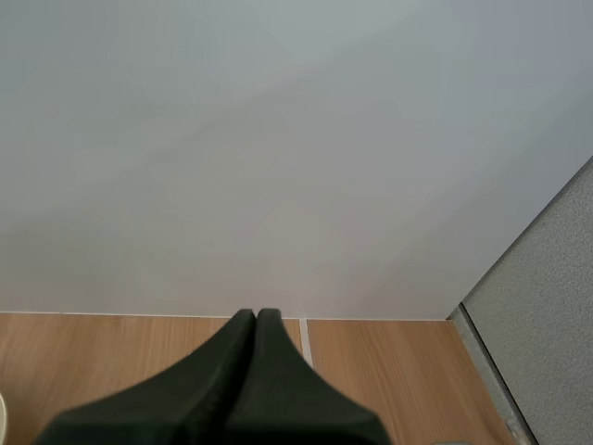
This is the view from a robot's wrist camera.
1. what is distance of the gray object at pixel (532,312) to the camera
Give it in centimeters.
It's about 46.4 centimeters away.
